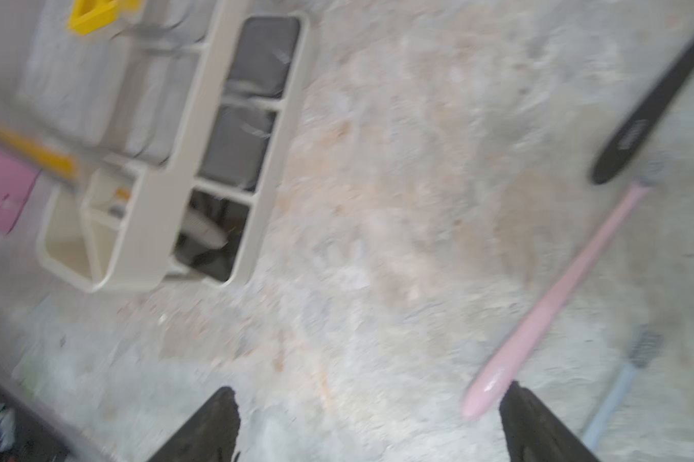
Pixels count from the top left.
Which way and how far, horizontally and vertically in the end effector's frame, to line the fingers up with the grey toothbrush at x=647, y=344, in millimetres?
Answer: 151 millimetres right / 59 millimetres down.
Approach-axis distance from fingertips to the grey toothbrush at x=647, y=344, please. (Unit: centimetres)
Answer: Roughly 7.6 centimetres.
